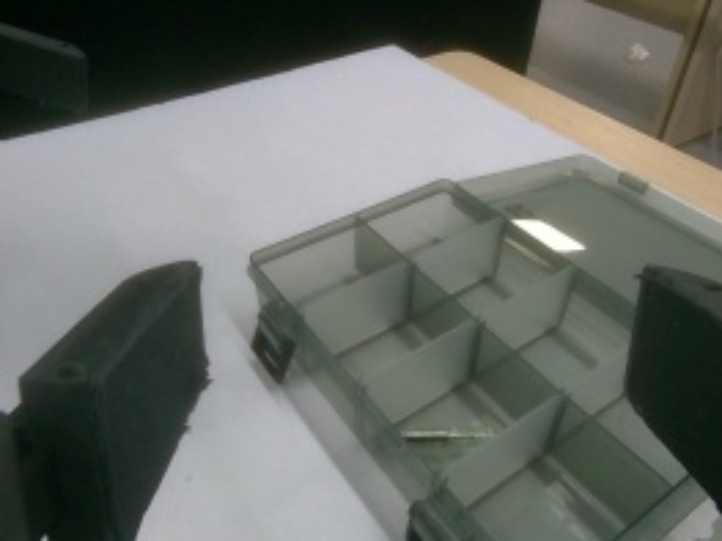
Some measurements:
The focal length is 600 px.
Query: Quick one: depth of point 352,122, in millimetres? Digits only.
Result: 488
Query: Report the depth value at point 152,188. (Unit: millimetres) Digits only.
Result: 415
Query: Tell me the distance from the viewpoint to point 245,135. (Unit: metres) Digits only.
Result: 0.472
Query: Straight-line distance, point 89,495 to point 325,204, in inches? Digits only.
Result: 13.6
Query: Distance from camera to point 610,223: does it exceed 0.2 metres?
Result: Yes.
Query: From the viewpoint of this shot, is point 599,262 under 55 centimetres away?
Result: Yes.
